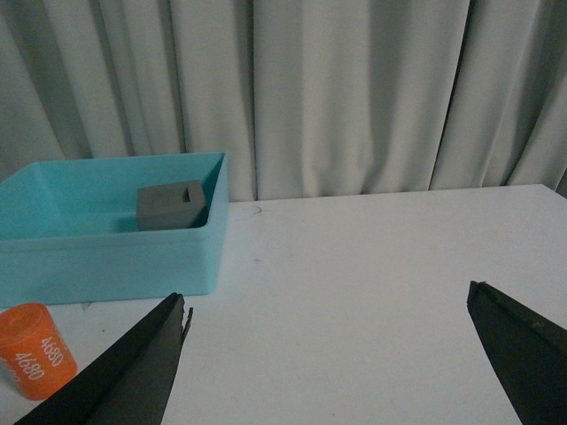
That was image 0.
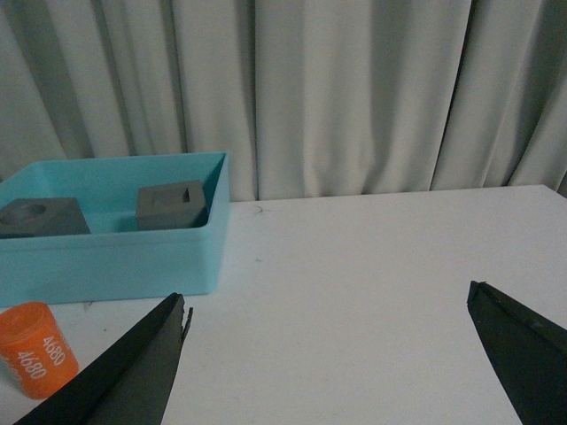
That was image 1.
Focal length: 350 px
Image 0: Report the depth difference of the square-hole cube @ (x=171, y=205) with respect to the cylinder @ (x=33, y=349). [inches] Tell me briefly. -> 6.7 in more distance.
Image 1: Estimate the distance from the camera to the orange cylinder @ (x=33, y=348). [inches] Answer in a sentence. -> I'd estimate 11.7 in.
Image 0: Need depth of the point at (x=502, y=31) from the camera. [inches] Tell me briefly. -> About 19.5 in from the camera.
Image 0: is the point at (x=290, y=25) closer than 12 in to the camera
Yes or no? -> no
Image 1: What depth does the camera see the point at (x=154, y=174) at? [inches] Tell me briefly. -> About 23.0 in.
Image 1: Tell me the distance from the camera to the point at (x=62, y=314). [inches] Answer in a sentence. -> It's 16.5 in away.
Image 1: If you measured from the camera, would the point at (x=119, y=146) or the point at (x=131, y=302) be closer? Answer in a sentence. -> It's the point at (x=131, y=302).
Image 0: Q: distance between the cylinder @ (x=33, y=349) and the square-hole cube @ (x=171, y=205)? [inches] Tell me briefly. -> About 8.8 in apart.
